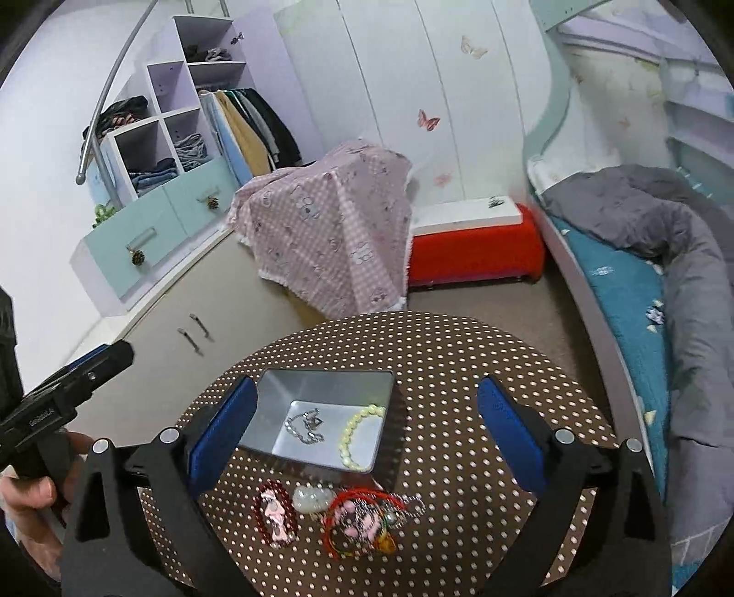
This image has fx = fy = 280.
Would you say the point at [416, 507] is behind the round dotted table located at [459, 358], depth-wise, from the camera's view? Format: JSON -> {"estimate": false}
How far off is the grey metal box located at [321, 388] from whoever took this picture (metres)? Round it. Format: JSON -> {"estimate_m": 0.28}
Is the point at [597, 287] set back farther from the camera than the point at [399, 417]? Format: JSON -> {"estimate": true}
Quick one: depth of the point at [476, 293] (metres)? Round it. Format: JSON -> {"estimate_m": 1.40}
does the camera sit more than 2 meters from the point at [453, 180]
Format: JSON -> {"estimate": false}
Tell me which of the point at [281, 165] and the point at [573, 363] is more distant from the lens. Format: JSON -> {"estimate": "point at [281, 165]"}
